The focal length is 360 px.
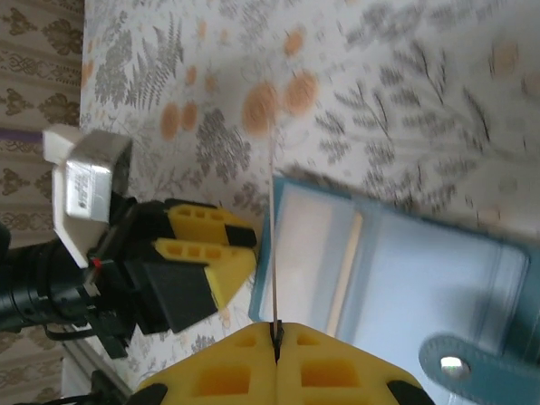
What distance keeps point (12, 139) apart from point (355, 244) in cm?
67.7

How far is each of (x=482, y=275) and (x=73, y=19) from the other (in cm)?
81.6

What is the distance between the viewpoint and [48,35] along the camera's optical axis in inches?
26.02

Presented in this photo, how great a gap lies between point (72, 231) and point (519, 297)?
22.2 cm

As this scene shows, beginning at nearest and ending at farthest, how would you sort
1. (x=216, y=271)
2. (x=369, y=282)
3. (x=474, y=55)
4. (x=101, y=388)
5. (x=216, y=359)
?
(x=216, y=359) → (x=474, y=55) → (x=369, y=282) → (x=216, y=271) → (x=101, y=388)

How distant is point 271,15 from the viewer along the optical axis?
26.3 centimetres

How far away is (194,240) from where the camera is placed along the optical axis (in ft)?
0.831

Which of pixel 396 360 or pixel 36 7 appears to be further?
pixel 36 7

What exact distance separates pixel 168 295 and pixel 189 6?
0.954 ft

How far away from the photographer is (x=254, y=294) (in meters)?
0.262

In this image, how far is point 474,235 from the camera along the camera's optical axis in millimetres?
157

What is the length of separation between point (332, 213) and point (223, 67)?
176 millimetres

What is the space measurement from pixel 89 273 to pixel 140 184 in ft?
0.785

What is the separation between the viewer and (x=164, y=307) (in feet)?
0.705

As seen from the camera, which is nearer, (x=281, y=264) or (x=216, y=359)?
(x=216, y=359)

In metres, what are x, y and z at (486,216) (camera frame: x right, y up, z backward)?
(0.095, -0.006, -0.154)

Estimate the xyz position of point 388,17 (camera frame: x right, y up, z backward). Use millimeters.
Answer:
(64, 101, -192)

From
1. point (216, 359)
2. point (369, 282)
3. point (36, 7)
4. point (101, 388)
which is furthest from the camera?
point (36, 7)

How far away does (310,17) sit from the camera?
0.769ft

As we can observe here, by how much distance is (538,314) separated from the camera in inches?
5.30

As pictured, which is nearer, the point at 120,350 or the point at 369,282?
the point at 369,282

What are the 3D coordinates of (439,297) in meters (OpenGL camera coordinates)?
(0.079, -0.044, -0.162)

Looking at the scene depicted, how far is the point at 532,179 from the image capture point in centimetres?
14.2
